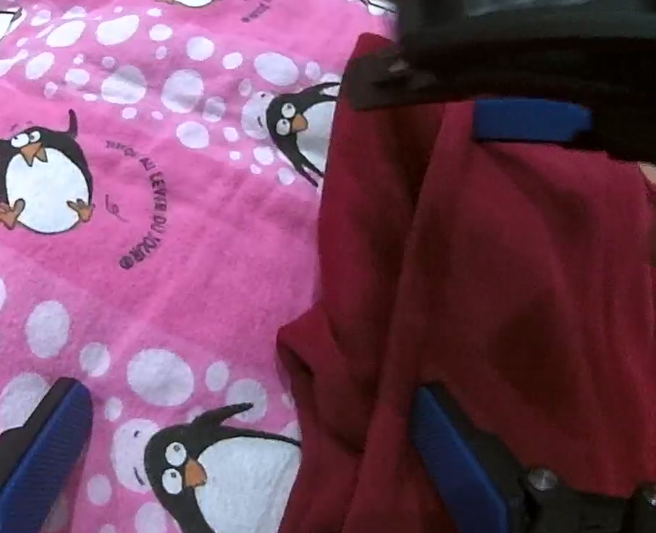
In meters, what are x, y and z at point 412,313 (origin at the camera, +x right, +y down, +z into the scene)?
(0.025, 0.014, 0.131)

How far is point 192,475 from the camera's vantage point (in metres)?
0.11

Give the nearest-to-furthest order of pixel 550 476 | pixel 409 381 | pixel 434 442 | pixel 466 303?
pixel 550 476
pixel 434 442
pixel 409 381
pixel 466 303

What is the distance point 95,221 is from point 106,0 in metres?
0.13

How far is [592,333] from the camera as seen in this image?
15.0 centimetres

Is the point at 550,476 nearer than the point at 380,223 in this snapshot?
Yes

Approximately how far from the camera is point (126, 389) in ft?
0.35

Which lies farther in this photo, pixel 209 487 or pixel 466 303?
pixel 466 303

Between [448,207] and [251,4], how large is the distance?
0.442 ft

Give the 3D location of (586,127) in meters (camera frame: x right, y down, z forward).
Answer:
(0.095, -0.048, 0.135)

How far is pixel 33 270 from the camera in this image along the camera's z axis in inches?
4.07

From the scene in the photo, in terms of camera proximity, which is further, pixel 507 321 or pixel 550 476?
pixel 507 321

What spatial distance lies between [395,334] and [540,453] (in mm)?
69

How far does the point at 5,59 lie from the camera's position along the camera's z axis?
0.14 m

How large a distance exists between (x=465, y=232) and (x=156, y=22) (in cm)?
15.6

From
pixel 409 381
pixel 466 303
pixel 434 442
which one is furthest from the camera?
pixel 466 303

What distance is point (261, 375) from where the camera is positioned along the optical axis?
0.429 feet

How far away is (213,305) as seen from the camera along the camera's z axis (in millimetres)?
132

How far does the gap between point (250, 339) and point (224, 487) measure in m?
0.05

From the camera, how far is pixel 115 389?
0.11 m

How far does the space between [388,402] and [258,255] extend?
66 millimetres

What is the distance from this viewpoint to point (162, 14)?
0.17 metres

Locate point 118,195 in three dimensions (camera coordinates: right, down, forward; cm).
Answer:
(-6.8, -2.3, 13.1)
